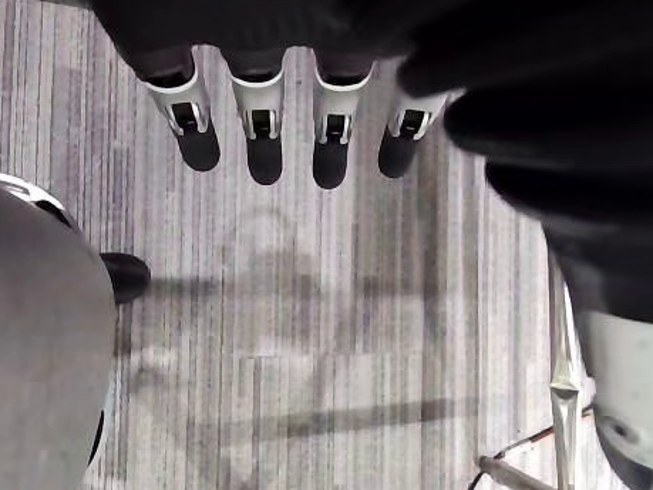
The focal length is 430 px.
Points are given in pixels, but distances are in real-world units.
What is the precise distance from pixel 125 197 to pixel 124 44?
20.90 inches

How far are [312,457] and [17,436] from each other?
54.6 centimetres

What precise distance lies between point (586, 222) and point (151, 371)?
1.891 feet

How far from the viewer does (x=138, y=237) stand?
565 mm

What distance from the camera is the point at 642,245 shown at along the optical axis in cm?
6.7

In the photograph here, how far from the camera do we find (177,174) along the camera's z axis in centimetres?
59.0

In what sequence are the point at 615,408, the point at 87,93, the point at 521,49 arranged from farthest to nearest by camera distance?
the point at 87,93
the point at 615,408
the point at 521,49

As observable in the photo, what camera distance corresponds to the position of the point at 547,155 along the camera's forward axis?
0.066 m

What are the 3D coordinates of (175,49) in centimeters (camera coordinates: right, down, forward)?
(-3.2, -4.1, 9.4)

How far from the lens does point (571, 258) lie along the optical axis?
78 millimetres

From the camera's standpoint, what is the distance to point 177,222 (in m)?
0.583

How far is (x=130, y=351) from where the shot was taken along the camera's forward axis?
54.4cm

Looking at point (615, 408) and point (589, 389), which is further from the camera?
point (589, 389)

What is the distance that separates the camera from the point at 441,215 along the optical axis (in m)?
0.724

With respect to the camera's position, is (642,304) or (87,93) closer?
(642,304)

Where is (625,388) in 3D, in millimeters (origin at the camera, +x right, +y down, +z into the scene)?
(63, 30, 91)

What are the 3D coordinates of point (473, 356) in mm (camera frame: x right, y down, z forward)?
(244, 186, 714)

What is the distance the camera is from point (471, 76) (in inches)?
2.65

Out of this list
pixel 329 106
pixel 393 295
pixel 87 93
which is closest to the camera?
pixel 329 106

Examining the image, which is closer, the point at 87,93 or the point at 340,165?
the point at 340,165

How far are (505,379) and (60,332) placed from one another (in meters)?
0.735

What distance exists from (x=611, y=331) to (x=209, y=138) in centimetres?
12.7

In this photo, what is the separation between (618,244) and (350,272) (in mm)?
591
